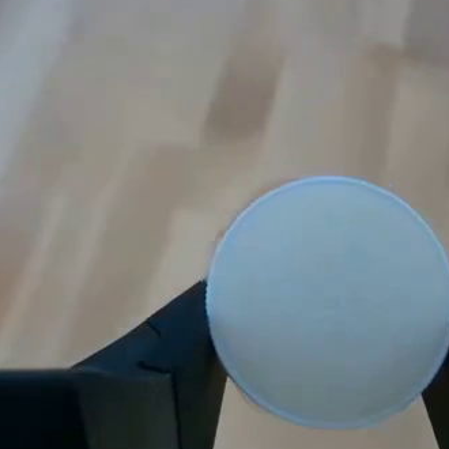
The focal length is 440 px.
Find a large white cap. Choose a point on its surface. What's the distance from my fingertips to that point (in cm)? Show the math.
Where the fingertips would meet: at (325, 295), depth ≈ 11.0 cm
Large white cap: at (332, 286), depth ≈ 8.0 cm
Forward = object depth − fingertip depth = 8.0 − 11.0 = -3.0 cm
Right of the fingertips ≈ -0.1 cm
Down from the fingertips ≈ -0.7 cm
Distance = √(forward² + right² + down²) = √((-3.0)² + (-0.1)² + (-0.7)²) = 3.1 cm
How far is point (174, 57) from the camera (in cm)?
36.3
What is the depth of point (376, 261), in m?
0.080
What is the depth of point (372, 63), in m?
0.354
